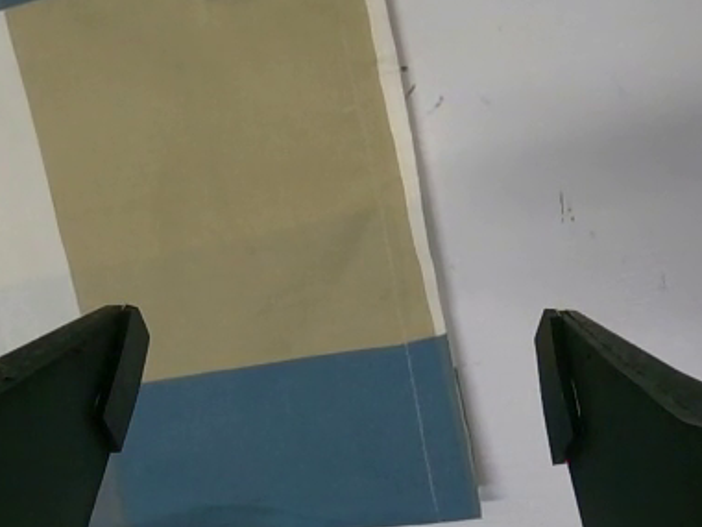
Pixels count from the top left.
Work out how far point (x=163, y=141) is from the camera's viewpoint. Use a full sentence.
The estimated depth of point (x=163, y=141) from the camera is 34.9 cm.

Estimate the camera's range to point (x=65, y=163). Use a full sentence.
Point (x=65, y=163) appears at a camera distance of 36.1 cm.

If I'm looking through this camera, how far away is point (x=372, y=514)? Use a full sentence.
Relative to the camera, point (x=372, y=514) sits at a depth of 35.6 cm.

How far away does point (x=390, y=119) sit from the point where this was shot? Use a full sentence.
From the lens, point (x=390, y=119) is about 32.5 cm away.

